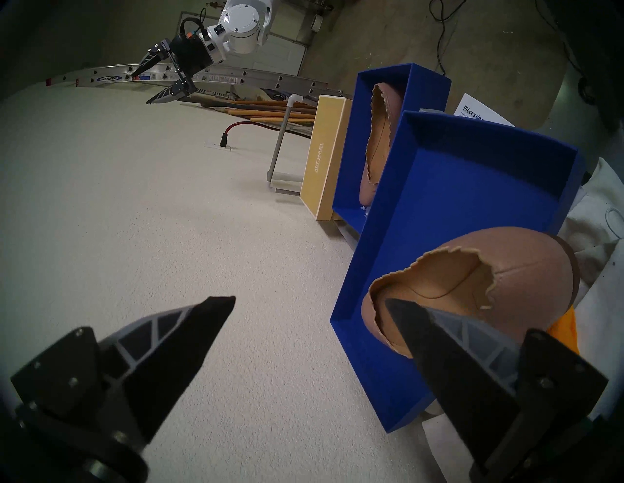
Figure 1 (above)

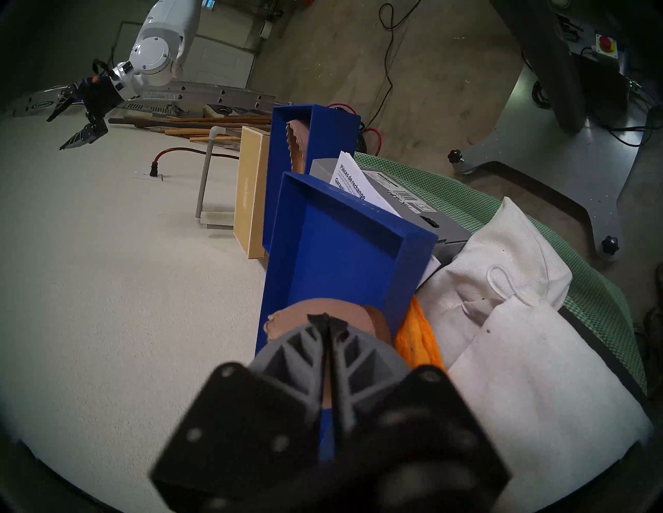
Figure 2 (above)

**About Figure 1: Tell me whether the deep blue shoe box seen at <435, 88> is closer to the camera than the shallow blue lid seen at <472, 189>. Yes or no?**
No.

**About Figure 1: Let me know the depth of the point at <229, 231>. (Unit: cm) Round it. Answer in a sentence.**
The camera is separated from the point at <229, 231> by 55 cm.

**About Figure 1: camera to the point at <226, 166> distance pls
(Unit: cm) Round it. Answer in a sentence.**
Looking through the camera, the point at <226, 166> is about 85 cm away.

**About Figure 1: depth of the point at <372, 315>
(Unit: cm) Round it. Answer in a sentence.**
The distance between the lens and the point at <372, 315> is 26 cm.

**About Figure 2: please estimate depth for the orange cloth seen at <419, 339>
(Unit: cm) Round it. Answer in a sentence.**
By my estimate, the orange cloth seen at <419, 339> is 18 cm from the camera.

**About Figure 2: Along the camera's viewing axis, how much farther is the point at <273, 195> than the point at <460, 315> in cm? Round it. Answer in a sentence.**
Along the viewing axis, the point at <273, 195> lies beyond the point at <460, 315> by 29 cm.

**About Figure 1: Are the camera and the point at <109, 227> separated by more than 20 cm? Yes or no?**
Yes.

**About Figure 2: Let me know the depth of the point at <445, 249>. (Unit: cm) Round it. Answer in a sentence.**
The point at <445, 249> has a depth from the camera of 22 cm.

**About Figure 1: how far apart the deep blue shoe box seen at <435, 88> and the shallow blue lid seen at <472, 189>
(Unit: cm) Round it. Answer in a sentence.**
The segment joining the deep blue shoe box seen at <435, 88> and the shallow blue lid seen at <472, 189> has a length of 24 cm.

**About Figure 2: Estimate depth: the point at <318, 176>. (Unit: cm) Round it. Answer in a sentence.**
Relative to the camera, the point at <318, 176> sits at a depth of 30 cm.

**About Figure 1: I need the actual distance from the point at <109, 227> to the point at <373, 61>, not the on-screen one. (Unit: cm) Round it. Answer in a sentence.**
The Euclidean distance from the point at <109, 227> to the point at <373, 61> measures 244 cm.

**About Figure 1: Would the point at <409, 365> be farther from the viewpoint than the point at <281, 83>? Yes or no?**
No.

